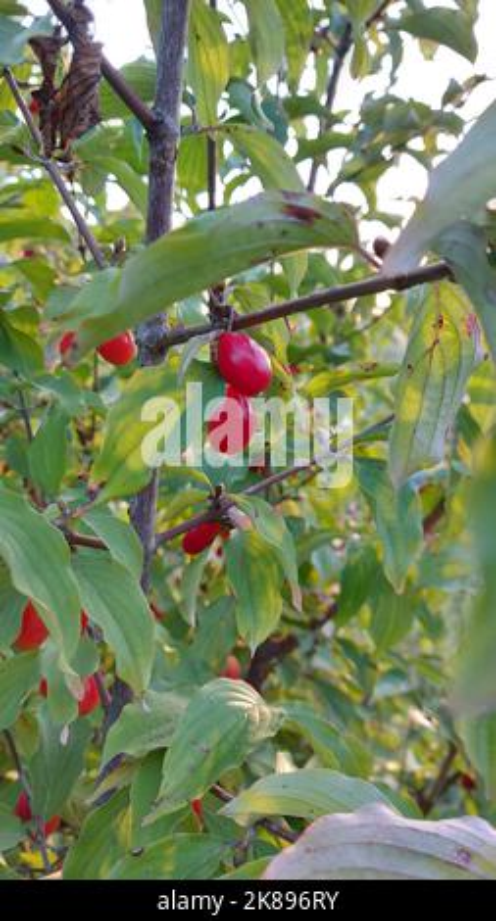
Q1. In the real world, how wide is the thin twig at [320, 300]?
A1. 4 mm

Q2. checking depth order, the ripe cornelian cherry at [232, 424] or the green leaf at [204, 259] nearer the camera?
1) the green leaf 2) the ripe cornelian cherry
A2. 1

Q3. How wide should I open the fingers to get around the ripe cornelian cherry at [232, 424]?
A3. 13 mm

